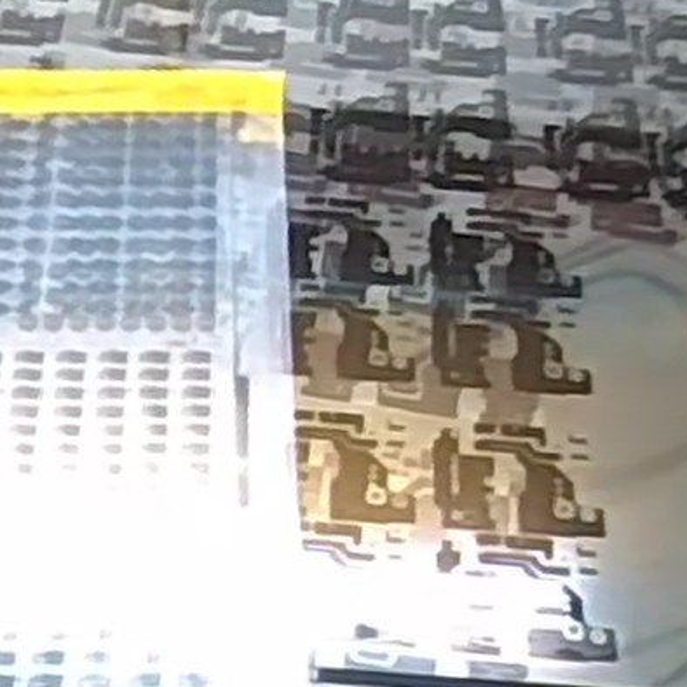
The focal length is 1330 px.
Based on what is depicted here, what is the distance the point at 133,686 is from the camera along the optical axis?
376 millimetres

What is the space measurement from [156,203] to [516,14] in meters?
0.177

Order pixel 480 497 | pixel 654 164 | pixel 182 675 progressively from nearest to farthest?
pixel 182 675, pixel 480 497, pixel 654 164

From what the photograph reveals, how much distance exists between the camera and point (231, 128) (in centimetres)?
49.0

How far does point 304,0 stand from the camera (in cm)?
53.4

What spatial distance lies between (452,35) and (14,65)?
174 millimetres

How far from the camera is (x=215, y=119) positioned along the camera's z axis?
0.492 m

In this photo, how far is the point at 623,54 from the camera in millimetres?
532

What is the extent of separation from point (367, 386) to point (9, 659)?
139 millimetres

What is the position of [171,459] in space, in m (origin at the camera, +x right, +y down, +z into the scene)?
(-0.053, 0.036, 0.414)

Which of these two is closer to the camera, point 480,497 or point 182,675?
point 182,675

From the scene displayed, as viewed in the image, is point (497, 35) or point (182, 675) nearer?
point (182, 675)

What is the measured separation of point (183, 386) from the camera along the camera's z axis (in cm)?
42.9

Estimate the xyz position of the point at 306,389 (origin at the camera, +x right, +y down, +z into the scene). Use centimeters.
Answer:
(-1.2, 1.5, 43.4)

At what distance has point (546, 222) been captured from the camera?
48.2 centimetres

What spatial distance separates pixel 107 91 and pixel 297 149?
77mm

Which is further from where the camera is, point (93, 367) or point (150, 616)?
point (93, 367)

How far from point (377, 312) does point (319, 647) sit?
4.70 inches

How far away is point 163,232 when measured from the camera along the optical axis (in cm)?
46.3

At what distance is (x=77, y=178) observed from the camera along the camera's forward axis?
473 millimetres

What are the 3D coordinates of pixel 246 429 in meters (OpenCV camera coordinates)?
(-0.031, 0.027, 0.422)

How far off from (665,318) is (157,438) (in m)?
0.324

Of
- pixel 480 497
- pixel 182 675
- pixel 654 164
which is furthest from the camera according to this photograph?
pixel 654 164
